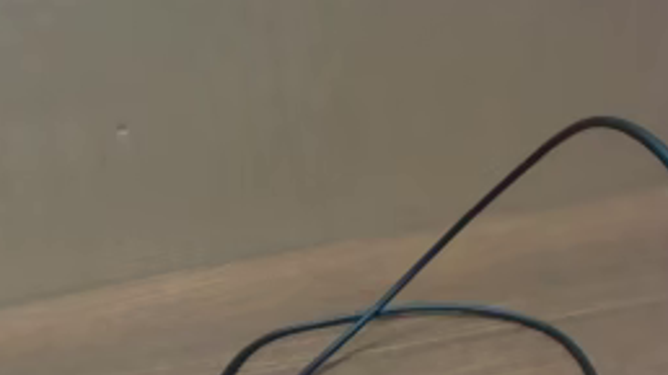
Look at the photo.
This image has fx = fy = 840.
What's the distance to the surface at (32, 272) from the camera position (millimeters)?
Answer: 603 mm
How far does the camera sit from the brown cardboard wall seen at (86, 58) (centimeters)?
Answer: 57 cm
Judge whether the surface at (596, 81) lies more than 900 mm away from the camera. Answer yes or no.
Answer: No
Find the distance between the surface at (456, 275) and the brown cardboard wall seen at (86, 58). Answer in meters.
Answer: 0.29 m
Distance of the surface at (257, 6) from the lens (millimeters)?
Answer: 592 mm
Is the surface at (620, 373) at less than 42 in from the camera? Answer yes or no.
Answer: Yes
